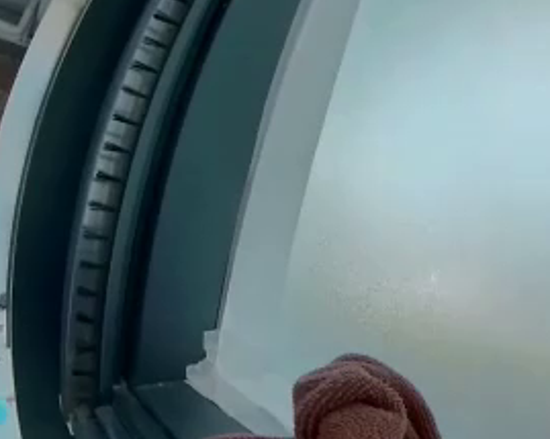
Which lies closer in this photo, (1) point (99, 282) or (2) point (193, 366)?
(1) point (99, 282)

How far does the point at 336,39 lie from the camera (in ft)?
0.594

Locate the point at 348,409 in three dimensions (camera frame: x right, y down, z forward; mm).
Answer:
(20, 56, 79)

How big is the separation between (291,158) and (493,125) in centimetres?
10.6

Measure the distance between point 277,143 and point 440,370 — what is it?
152mm

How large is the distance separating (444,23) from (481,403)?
6.84 inches

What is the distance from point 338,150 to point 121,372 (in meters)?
0.170

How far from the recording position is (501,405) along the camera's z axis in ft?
0.246

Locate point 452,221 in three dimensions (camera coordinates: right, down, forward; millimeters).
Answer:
(68, -2, 108)

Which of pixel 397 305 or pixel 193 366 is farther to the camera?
pixel 193 366

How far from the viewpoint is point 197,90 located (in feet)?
0.565

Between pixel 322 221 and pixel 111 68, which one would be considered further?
pixel 111 68

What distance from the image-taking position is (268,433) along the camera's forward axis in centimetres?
13.5

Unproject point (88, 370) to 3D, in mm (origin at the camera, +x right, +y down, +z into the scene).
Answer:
(-108, 76, 153)

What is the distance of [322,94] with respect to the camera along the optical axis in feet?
0.579

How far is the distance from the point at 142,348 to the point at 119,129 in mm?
115

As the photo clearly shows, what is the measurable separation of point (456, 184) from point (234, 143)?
0.127 metres

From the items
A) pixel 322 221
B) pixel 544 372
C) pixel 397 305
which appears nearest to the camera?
pixel 544 372

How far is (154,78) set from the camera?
0.165 m

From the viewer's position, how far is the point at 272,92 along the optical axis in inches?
7.93

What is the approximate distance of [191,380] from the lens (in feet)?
0.583

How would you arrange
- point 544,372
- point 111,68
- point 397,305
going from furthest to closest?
point 111,68 > point 397,305 > point 544,372

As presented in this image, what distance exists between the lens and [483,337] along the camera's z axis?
87 millimetres
